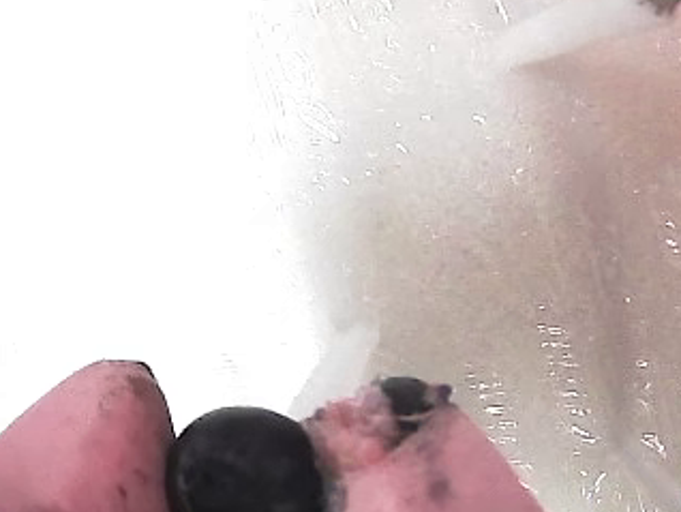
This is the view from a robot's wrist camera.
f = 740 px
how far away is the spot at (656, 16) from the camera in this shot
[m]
0.164
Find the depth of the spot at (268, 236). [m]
0.170
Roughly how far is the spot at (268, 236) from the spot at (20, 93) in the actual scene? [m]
0.067
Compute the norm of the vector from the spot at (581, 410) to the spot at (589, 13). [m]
0.087
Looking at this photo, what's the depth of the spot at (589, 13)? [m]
0.164
